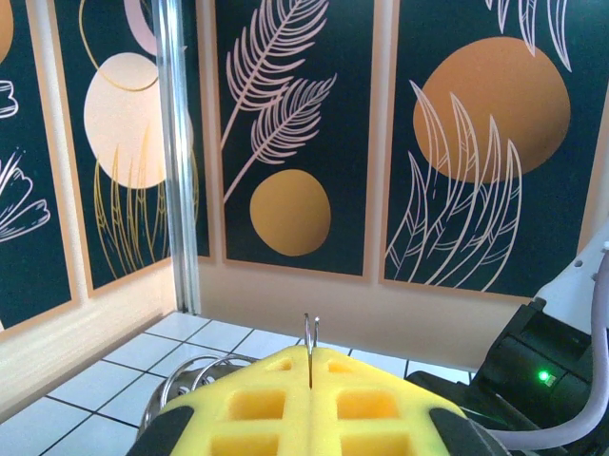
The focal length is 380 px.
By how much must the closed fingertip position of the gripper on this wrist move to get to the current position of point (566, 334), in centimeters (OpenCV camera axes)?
(16.8, 3.3, 14.5)

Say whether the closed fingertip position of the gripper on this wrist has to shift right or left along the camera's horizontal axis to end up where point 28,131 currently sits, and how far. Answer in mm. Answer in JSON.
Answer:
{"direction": "left", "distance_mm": 392}

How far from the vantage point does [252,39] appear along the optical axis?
712 mm

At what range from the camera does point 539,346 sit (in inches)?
9.72

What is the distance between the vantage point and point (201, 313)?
0.905 meters

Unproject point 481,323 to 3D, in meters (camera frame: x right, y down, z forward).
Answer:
(0.328, 0.172, 0.687)

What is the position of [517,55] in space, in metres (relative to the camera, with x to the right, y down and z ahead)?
(0.332, -0.271, 0.577)

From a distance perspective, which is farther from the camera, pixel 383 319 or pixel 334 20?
pixel 383 319

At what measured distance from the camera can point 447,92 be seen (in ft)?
2.041

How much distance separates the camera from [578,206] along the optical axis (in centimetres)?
59.6

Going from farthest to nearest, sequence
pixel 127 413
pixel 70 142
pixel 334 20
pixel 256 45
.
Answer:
pixel 256 45 → pixel 334 20 → pixel 70 142 → pixel 127 413

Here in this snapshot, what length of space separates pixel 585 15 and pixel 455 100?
198 mm

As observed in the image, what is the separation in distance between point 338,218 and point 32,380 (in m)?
0.567

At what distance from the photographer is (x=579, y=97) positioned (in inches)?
22.17

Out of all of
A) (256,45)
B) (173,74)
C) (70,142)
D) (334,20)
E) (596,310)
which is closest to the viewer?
(596,310)

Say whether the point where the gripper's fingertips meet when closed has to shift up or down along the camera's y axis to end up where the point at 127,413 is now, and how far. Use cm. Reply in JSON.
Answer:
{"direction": "down", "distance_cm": 22.3}

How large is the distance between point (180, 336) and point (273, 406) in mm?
713

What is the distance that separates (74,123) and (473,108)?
646 mm

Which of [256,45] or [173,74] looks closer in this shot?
[256,45]

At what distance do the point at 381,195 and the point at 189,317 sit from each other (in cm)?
47.2

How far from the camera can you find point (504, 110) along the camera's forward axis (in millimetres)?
600

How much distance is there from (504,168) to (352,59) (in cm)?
32.0

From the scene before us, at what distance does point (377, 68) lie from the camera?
65.1 centimetres

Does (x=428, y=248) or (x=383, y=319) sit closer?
(x=428, y=248)

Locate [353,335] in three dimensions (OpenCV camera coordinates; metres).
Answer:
(0.105, 0.219, 0.779)

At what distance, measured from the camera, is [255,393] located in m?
0.071

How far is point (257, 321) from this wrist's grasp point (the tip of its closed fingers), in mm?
788
